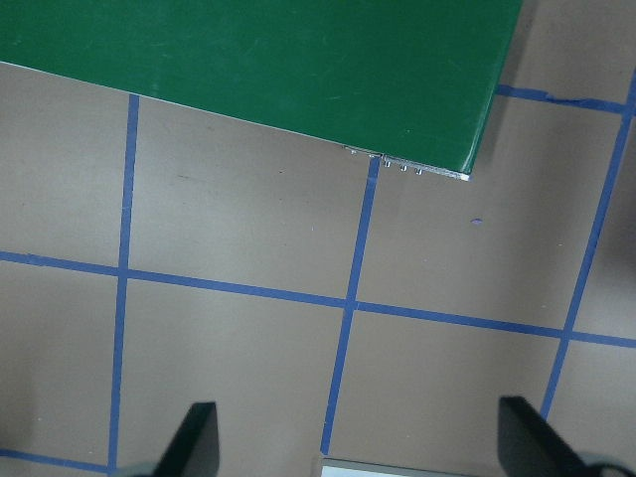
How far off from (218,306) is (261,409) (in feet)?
0.43

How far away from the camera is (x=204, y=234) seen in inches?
18.85

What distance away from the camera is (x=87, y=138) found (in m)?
0.46

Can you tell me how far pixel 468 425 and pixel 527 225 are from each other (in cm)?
23.8

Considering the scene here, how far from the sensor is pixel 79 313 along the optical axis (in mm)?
499

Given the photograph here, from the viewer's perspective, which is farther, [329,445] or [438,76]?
[329,445]

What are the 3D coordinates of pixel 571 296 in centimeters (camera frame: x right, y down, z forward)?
(26.5, 6.6, 49.0)

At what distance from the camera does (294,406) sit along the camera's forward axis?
52.1 centimetres

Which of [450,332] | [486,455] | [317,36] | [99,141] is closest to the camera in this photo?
[317,36]

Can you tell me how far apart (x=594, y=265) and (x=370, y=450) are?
32.2 cm

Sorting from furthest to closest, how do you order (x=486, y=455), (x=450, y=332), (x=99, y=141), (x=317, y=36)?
(x=486, y=455) → (x=450, y=332) → (x=99, y=141) → (x=317, y=36)

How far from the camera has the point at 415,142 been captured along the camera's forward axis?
0.39 meters

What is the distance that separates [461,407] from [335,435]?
5.80 inches

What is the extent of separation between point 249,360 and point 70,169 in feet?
0.90

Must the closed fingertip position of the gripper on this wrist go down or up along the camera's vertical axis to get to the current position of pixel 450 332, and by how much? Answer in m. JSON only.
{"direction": "down", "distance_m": 0.046}

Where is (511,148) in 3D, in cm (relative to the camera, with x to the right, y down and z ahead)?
(18.6, -8.7, 45.7)

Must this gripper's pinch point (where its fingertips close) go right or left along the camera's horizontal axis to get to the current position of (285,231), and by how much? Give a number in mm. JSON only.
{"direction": "left", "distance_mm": 51}

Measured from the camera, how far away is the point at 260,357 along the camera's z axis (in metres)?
0.51

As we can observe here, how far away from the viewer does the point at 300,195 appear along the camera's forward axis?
0.47 metres

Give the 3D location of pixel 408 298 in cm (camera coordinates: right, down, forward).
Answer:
(9.1, 6.8, 49.2)

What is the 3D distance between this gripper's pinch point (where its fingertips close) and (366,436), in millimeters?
409

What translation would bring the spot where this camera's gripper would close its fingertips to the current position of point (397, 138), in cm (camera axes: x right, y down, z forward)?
(5.0, -14.1, 22.5)

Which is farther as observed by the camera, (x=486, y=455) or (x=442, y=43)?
(x=486, y=455)

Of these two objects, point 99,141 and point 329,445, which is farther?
point 329,445

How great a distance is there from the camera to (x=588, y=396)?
0.52 meters

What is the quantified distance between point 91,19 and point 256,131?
165 mm

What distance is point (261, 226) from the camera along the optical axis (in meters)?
0.48
